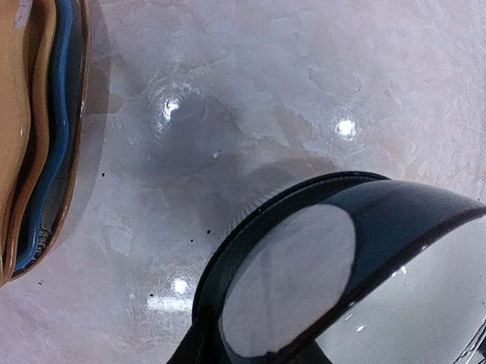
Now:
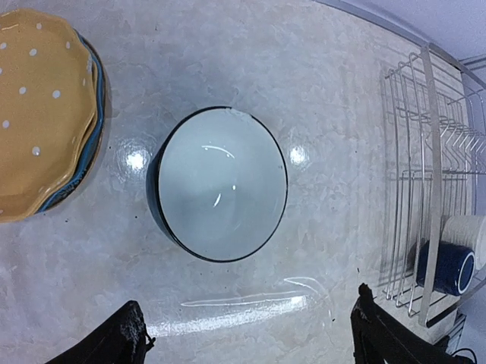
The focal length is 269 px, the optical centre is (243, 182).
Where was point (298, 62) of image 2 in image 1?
[444, 53]
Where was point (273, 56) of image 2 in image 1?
[414, 34]
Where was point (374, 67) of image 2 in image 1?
out of view
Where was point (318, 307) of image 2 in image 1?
out of view
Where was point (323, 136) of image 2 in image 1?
[454, 177]
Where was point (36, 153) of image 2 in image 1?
out of view
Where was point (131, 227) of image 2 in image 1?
[143, 308]
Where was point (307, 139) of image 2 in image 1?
[437, 182]
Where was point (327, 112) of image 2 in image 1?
[465, 141]
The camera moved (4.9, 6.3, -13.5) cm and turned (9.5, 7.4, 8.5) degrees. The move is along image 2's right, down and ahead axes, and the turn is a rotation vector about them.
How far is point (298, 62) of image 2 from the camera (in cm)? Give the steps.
Match in image 1: (444, 53)
Lens distortion: too large to triangulate
Depth by eye ~ 32.2 cm
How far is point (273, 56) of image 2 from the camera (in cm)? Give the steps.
Match in image 1: (414, 34)
Lens distortion: too large to triangulate
Depth by eye ~ 31.0 cm
